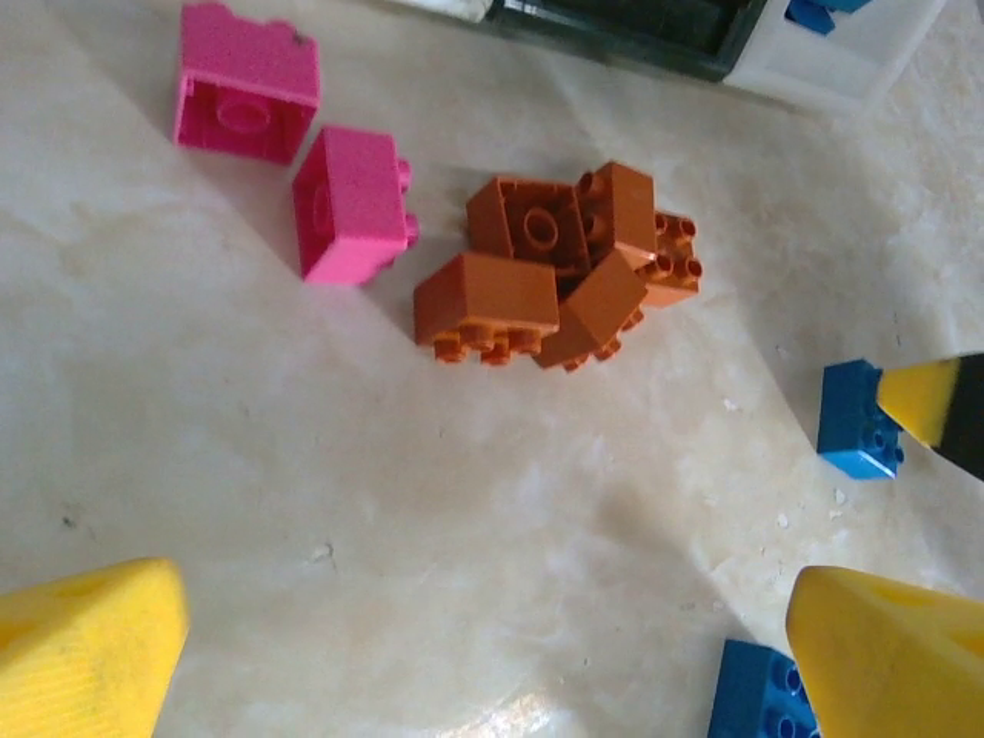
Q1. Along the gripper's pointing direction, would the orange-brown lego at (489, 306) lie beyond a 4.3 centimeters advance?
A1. yes

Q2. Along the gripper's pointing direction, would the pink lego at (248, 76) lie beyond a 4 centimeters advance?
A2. yes

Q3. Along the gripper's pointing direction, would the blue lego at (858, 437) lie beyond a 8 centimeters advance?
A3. yes

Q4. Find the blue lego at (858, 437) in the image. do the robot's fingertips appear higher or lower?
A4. lower

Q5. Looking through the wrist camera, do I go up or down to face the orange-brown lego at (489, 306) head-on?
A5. up

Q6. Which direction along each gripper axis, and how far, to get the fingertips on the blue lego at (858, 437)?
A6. right 16.6 centimeters / down 7.1 centimeters / forward 16.0 centimeters

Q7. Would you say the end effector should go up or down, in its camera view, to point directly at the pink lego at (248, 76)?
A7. up

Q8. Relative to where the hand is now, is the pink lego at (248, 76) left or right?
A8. left

